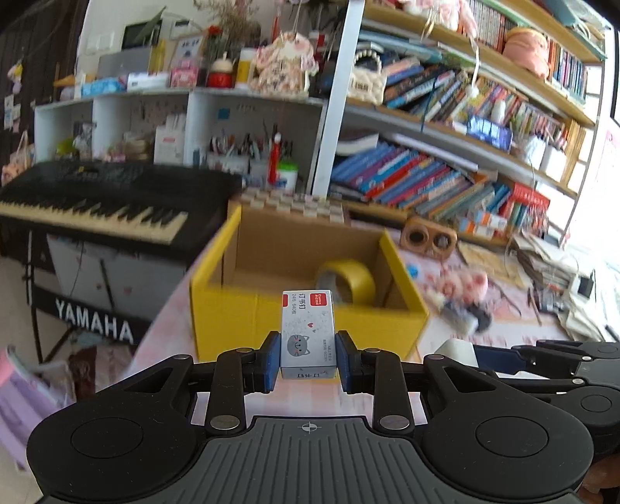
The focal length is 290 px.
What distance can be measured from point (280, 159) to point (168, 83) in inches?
18.13

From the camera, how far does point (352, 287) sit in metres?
0.383

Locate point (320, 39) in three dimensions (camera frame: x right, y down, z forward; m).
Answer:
(0.027, -0.652, 0.638)

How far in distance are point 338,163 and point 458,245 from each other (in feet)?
1.432

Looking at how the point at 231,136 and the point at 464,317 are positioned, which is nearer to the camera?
the point at 464,317

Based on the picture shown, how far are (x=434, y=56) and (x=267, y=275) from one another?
70.8 cm

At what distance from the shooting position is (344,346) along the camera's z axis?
0.122 m

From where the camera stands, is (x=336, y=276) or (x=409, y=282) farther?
(x=336, y=276)

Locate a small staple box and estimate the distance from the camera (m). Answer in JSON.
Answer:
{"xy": [307, 333], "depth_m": 0.149}

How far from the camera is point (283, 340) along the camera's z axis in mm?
146

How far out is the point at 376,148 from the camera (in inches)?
30.89

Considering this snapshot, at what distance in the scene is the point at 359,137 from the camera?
753mm

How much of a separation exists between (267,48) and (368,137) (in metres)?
0.365

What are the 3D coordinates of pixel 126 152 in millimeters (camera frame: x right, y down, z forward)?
(-657, -413, 820)

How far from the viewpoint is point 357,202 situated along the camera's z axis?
0.825 metres

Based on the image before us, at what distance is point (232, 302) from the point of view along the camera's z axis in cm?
26.3

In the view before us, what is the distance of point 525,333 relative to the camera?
0.483m

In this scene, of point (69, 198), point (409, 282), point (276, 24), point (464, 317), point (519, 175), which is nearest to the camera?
point (409, 282)
